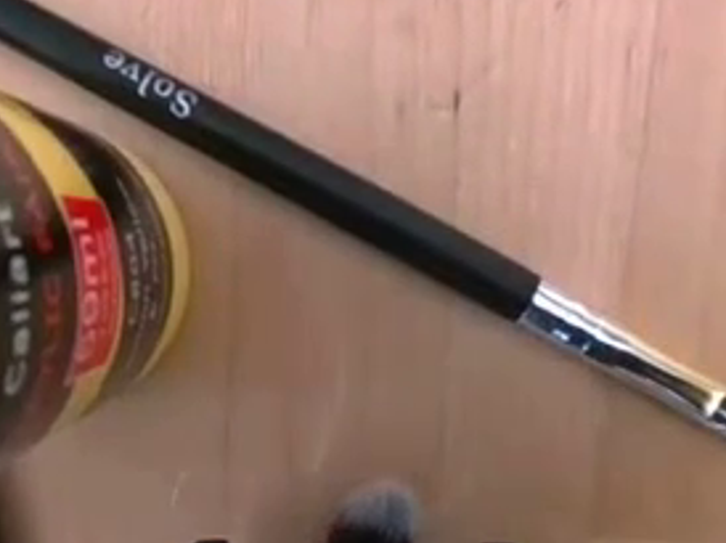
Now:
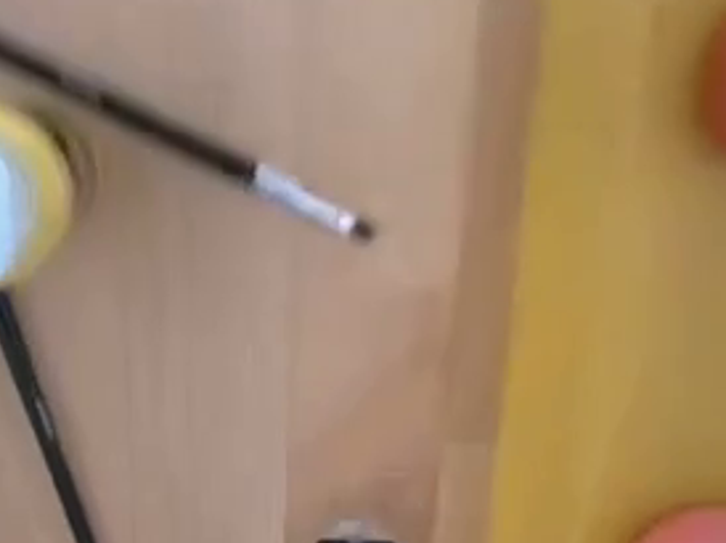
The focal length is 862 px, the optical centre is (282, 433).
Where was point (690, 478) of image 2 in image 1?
out of view
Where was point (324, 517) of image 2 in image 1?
out of view
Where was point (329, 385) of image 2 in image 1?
out of view
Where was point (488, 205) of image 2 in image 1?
out of view
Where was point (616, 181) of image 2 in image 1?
out of view
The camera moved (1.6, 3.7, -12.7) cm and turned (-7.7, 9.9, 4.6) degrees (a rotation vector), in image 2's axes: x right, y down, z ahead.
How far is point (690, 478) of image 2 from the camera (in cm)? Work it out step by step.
Same point in image 1: out of view, so can't triangulate
Depth by eye ≈ 27.5 cm
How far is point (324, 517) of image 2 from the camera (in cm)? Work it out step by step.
Same point in image 1: out of view, so can't triangulate
Depth by eye ≈ 26.7 cm
